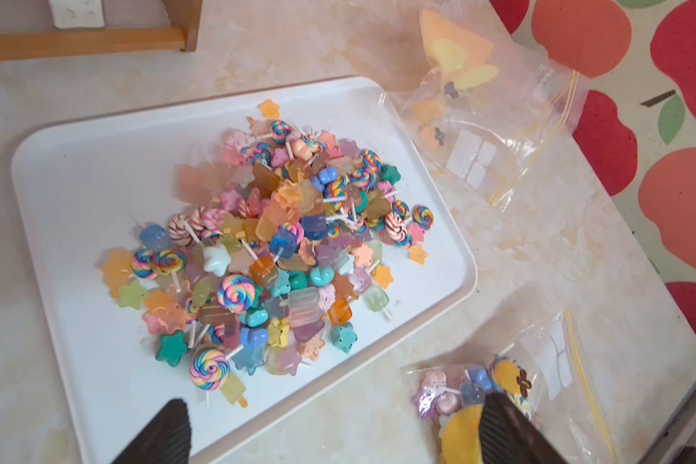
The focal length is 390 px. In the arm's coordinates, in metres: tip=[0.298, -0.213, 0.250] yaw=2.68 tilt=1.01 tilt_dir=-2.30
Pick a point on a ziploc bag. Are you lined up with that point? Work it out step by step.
Ziploc bag: pixel (528, 364)
Going straight down, the gripper lands at: (207, 415)
Error right in the picture ≈ 0.283 m
Error up in the picture ≈ 0.039 m
Picture right, in the arm's axes = (cos(yaw), sin(yaw)) = (cos(2.68), sin(2.68)) = (-0.895, 0.445)
Picture up, in the arm's axes = (-sin(yaw), cos(yaw)) = (-0.445, -0.895)
Move = error right × picture right + error up × picture up = 0.283 × (-0.895, 0.445) + 0.039 × (-0.445, -0.895) = (-0.271, 0.091) m
Target = tip + move = (0.298, -0.213) + (-0.271, 0.091) = (0.027, -0.122) m
Length of the move = √((-0.271)² + 0.091²) = 0.286 m
Lined up (within 0.02 m)? 0.286 ≥ 0.02, so no
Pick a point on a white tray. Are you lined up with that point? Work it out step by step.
White tray: pixel (91, 170)
Going straight down, the gripper lands at: (207, 415)
Error right in the picture ≈ -0.115 m
Error up in the picture ≈ 0.167 m
Picture right, in the arm's axes = (cos(yaw), sin(yaw)) = (cos(2.68), sin(2.68)) = (-0.895, 0.445)
Picture up, in the arm's axes = (-sin(yaw), cos(yaw)) = (-0.445, -0.895)
Move = error right × picture right + error up × picture up = -0.115 × (-0.895, 0.445) + 0.167 × (-0.445, -0.895) = (0.029, -0.201) m
Target = tip + move = (0.298, -0.213) + (0.029, -0.201) = (0.327, -0.414) m
Length of the move = √(0.029² + (-0.201)²) = 0.203 m
Lined up (within 0.02 m)? 0.203 ≥ 0.02, so no
